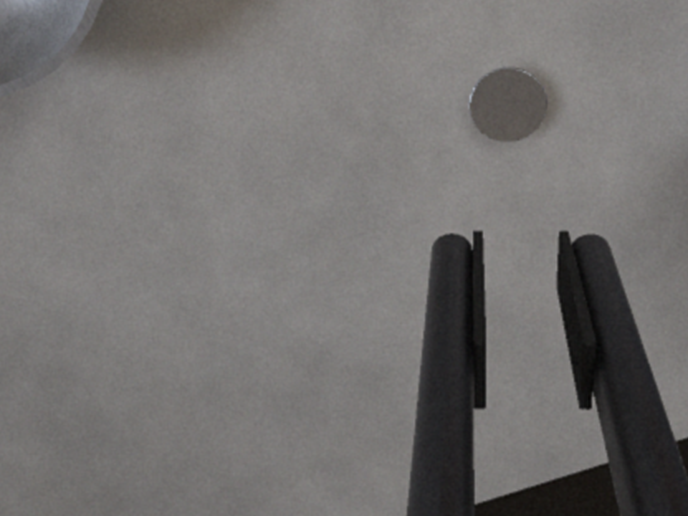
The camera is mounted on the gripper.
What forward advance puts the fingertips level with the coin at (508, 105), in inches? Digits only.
3.7
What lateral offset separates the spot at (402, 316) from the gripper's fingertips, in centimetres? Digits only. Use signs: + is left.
+3.3
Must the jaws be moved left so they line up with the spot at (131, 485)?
Yes
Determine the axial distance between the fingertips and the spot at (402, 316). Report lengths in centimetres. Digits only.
9.8
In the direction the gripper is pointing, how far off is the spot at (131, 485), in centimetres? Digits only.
9.8
